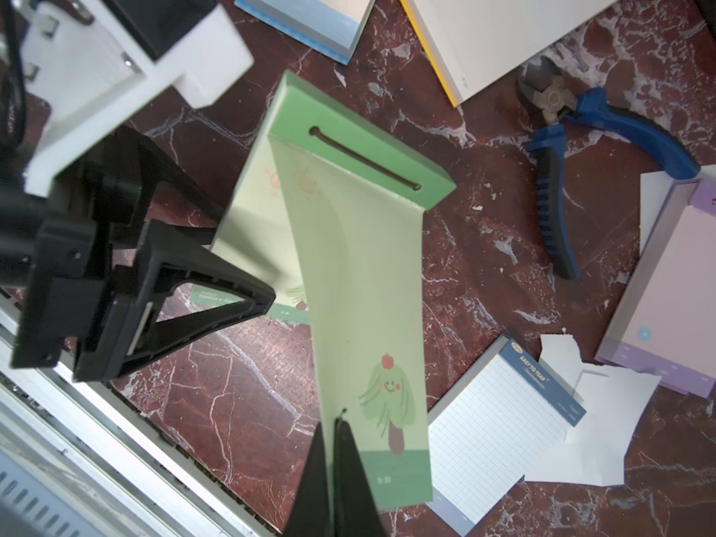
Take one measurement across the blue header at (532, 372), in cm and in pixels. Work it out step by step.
True size: about 9.1 cm
Endpoints: (505, 345), (580, 419)
Size in the image = sqrt((580 - 505)^2 + (419 - 345)^2) = 105 px
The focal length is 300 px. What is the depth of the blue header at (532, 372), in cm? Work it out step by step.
Depth = focal length * true size / size in the image = 300 * 9.1 / 105 = 26.0 cm
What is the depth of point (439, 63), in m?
0.219
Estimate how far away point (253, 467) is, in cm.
26.4
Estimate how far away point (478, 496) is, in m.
0.259
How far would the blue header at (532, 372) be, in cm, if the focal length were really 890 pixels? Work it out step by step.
Depth = focal length * true size / size in the image = 890 * 9.1 / 105 = 77.1 cm
